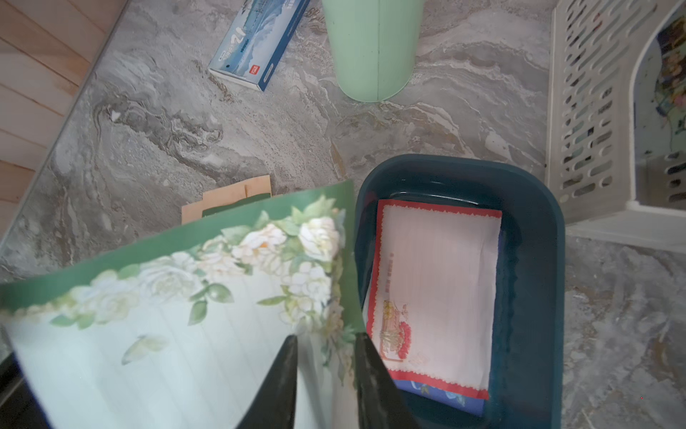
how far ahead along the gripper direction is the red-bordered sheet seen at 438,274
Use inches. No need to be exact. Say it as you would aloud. six inches
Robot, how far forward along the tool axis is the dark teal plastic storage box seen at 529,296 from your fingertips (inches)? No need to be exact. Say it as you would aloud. four inches
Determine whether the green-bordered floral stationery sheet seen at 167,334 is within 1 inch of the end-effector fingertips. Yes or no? no
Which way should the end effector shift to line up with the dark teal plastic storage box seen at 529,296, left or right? right
